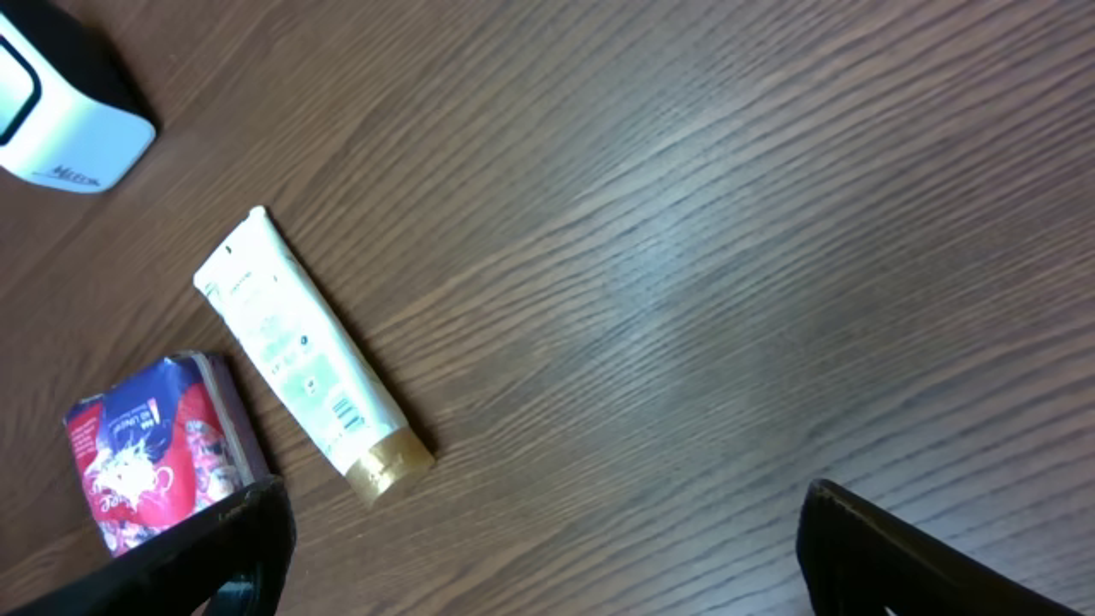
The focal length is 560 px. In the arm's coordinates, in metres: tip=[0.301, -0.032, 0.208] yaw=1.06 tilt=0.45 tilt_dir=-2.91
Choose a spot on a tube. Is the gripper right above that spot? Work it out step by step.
Tube: pixel (252, 281)
Where the gripper would land: (669, 330)
Offset right in the picture ≈ -0.271 m
Offset up in the picture ≈ 0.021 m
Picture right, in the arm's axes = (cos(yaw), sin(yaw)) = (cos(1.06), sin(1.06)) = (0.489, 0.872)
Picture up, in the arm's axes = (-sin(yaw), cos(yaw)) = (-0.872, 0.489)
Move = offset right * picture right + offset up * picture up = -0.271 * (0.489, 0.872) + 0.021 * (-0.872, 0.489) = (-0.151, -0.226) m
Target = tip + move = (0.301, -0.032) + (-0.151, -0.226) = (0.150, -0.258) m
Distance to move = sqrt((-0.151)^2 + (-0.226)^2) = 0.272 m
Lined up (within 0.02 m)? 0.272 >= 0.02, so no
